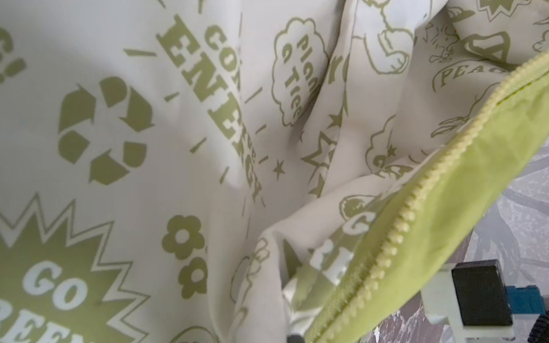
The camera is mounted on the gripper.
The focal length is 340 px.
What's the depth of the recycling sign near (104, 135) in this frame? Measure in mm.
98
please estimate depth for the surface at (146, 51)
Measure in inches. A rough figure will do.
4
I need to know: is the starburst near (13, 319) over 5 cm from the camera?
Yes.
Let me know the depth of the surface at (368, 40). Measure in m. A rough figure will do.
0.17
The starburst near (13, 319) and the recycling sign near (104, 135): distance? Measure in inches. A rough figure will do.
2
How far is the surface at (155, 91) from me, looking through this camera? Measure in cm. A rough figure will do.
10
